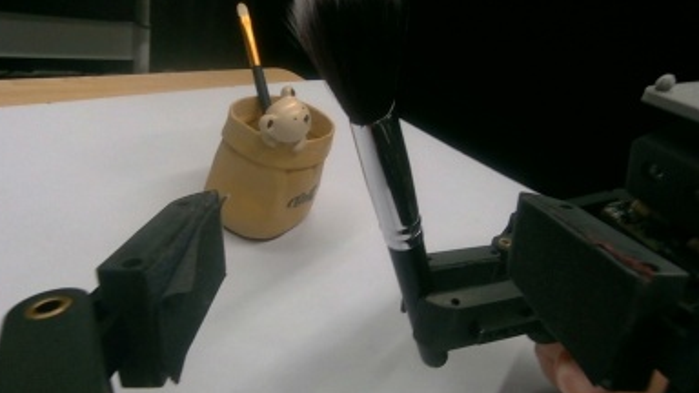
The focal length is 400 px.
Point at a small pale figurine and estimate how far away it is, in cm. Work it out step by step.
Pixel: (284, 120)
Opposite edges: (271, 146), (302, 104)
Size in pixels = √((302 - 271)² + (146 - 104)²) = 52 px
Real size ≈ 3.1 cm
Depth = focal length × real size / size in pixels = 400 × 3.1 / 52 = 23.8 cm
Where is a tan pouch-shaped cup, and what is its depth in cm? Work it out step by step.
Pixel: (263, 175)
Opposite edges: (217, 151), (318, 183)
Size in pixels = √((318 - 217)² + (183 - 151)²) = 106 px
Real size ≈ 7.2 cm
Depth = focal length × real size / size in pixels = 400 × 7.2 / 106 = 27.2 cm
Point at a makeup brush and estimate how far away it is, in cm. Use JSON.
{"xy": [346, 20], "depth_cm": 8.2}
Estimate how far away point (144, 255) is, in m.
0.063
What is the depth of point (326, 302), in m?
0.250
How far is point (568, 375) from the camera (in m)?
0.145
